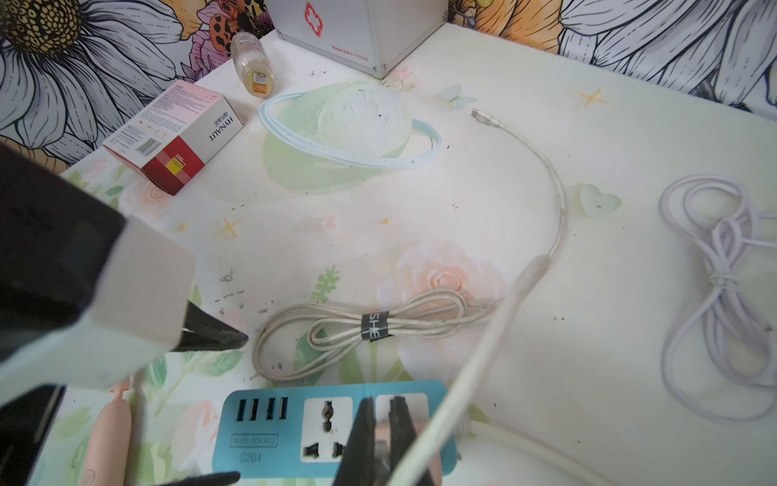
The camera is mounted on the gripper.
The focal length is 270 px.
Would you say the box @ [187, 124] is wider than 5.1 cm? yes
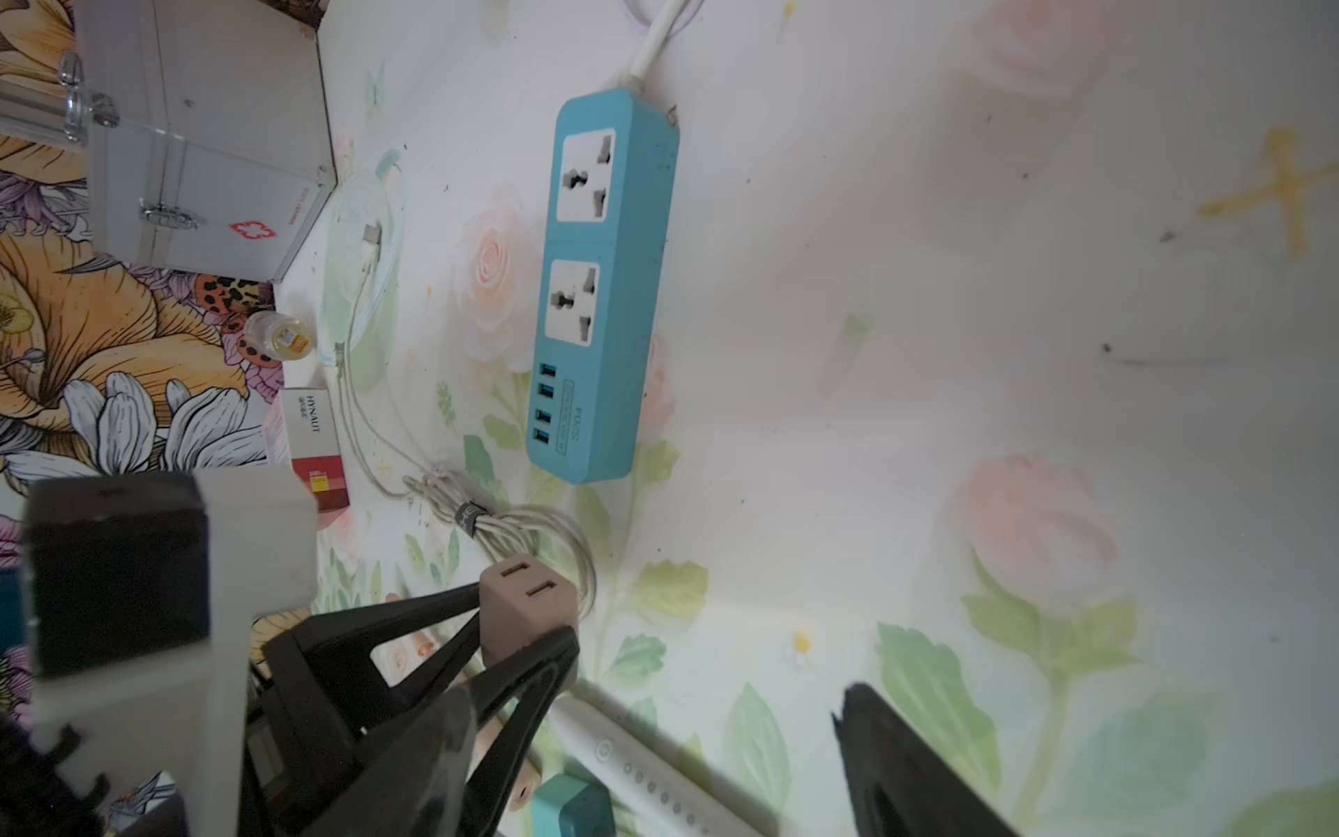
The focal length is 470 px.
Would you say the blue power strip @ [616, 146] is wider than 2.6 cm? yes
